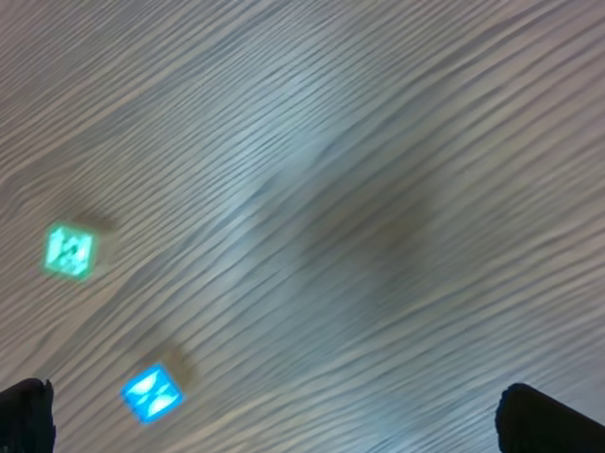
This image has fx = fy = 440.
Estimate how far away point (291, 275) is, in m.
0.292
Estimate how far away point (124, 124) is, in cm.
28.5
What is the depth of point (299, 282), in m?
0.292
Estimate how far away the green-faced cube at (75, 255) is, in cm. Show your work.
Actual size ≈ 3.4 cm
Edges: (72, 277), (80, 223)
Size in the image = sqrt((80 - 72)^2 + (277 - 223)^2) = 55 px
Distance from the camera = focal length * actual size / size in the image = 440 * 3.4 / 55 = 27.2 cm
